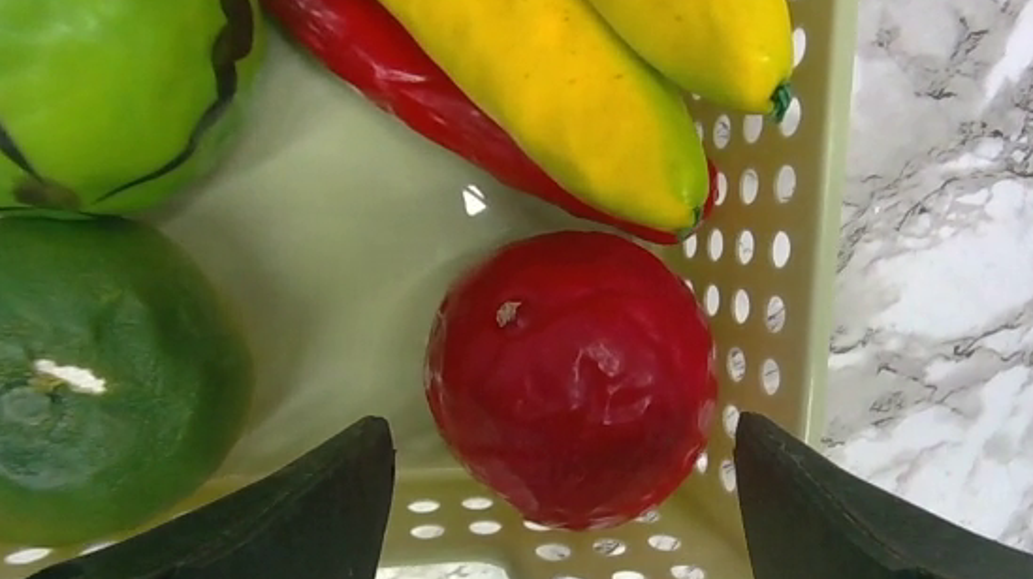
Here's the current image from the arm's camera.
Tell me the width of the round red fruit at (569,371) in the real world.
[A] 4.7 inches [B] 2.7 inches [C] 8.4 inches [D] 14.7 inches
B
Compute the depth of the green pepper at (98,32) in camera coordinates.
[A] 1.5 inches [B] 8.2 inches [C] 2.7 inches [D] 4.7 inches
D
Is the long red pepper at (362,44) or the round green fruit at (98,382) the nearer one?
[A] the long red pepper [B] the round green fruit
B
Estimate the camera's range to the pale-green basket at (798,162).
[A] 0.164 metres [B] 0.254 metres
A
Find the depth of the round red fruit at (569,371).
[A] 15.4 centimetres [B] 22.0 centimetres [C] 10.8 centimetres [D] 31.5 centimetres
A
